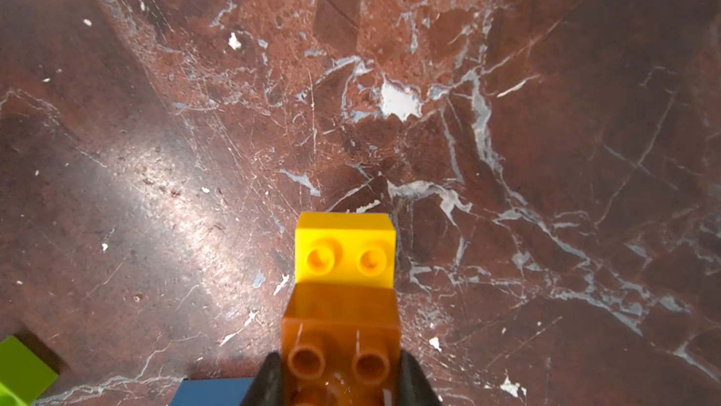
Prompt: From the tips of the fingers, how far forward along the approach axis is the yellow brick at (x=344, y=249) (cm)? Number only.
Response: 2.2

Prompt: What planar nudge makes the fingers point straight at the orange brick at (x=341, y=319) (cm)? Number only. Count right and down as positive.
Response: 0.0, -1.7

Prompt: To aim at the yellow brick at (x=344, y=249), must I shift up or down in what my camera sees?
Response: up

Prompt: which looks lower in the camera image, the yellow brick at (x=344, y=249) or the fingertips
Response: the fingertips

